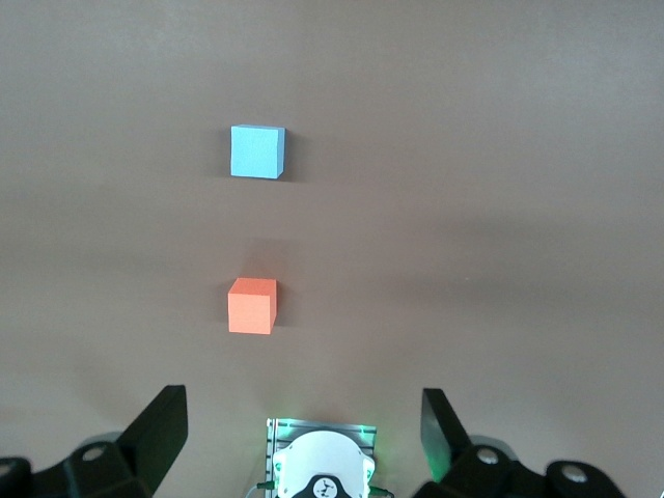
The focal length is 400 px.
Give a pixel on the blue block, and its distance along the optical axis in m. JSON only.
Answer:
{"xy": [256, 151], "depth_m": 0.500}

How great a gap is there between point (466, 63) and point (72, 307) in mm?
694

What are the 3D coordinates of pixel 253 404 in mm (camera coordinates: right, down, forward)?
(-143, 271, 708)

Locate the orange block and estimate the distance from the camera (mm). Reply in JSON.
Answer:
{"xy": [252, 305], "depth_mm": 575}

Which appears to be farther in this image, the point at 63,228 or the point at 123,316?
the point at 123,316

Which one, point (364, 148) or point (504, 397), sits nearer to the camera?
point (364, 148)

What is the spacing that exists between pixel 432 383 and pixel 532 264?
26.0 cm

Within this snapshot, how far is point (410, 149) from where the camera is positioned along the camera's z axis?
557 mm

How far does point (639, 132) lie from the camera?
0.55 meters

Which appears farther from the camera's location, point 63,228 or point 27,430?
point 27,430

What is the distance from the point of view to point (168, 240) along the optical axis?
604 millimetres

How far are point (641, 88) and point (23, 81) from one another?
0.82 m

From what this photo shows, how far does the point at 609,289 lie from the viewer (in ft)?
2.06

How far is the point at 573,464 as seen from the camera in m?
0.10

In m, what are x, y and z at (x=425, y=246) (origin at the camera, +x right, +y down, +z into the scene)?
(0.137, -0.006, 0.605)

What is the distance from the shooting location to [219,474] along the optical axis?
0.77 meters

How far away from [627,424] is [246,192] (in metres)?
0.78

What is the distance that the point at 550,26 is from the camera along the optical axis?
0.50m

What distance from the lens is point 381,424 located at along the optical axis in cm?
72.2
